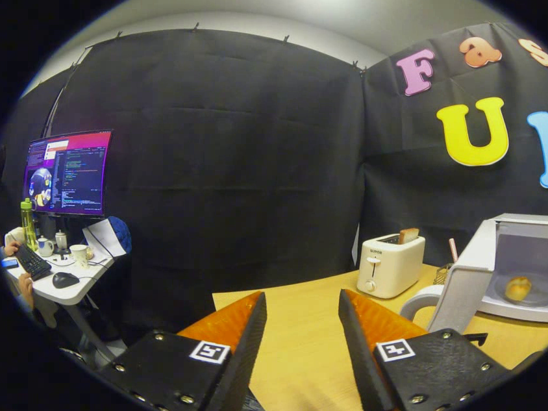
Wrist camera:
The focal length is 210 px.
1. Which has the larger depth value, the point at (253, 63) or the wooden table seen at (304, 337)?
The more distant is the point at (253, 63).
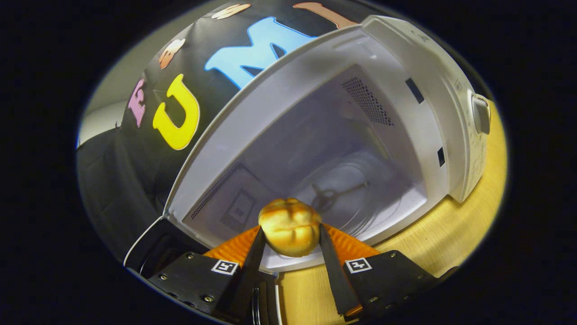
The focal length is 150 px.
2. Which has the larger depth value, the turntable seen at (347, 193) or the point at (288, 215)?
The more distant is the turntable seen at (347, 193).
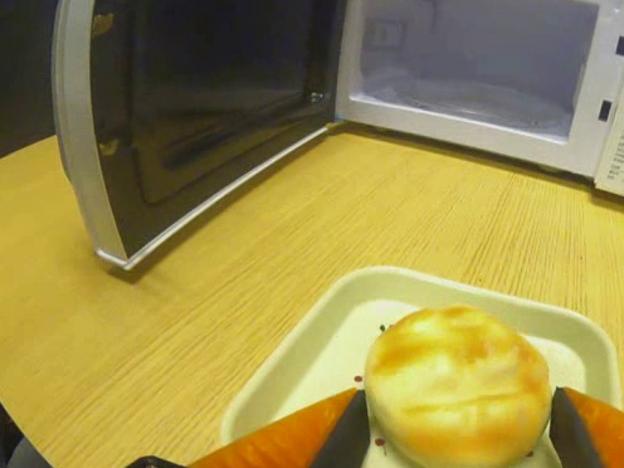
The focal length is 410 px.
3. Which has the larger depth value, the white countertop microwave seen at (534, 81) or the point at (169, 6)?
The more distant is the white countertop microwave seen at (534, 81).
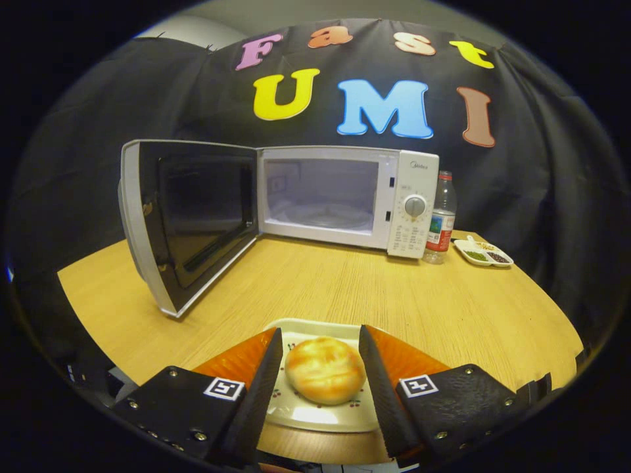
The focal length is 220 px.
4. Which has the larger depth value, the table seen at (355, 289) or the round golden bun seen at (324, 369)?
The more distant is the table.
